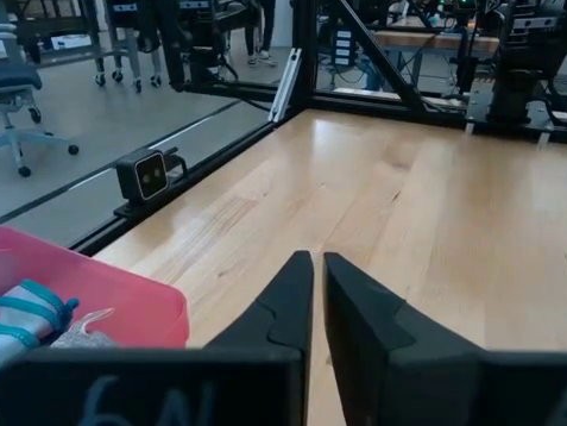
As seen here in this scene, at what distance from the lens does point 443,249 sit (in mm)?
360

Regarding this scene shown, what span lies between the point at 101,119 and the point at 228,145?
2755 mm

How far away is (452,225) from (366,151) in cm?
20.6

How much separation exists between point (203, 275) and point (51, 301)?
114mm

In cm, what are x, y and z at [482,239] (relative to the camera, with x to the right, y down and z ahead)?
(19.1, 2.6, 37.4)

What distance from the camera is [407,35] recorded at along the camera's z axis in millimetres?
1874

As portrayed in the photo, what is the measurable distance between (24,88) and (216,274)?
93.04 inches

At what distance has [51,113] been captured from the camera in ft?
9.925

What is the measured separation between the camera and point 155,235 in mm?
377

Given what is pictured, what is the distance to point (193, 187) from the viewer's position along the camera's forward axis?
466 mm

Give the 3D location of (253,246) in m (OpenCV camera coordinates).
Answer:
(-0.028, 0.032, 0.361)

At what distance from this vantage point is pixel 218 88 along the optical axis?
799mm

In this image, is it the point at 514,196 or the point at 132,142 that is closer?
the point at 514,196

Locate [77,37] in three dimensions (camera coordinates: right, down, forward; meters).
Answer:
(-1.859, -1.584, 3.426)

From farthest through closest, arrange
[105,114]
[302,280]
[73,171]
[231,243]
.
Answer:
1. [105,114]
2. [73,171]
3. [231,243]
4. [302,280]

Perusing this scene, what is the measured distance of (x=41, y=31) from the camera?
10.230ft

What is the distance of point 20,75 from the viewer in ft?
6.694

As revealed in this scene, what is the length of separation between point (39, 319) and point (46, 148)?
101.82 inches

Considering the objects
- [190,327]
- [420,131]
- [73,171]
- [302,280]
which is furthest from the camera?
[73,171]

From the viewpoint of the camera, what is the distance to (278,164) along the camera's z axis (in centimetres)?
52.7

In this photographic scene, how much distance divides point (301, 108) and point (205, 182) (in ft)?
1.133

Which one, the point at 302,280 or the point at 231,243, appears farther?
the point at 231,243

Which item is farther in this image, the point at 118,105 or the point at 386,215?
the point at 118,105
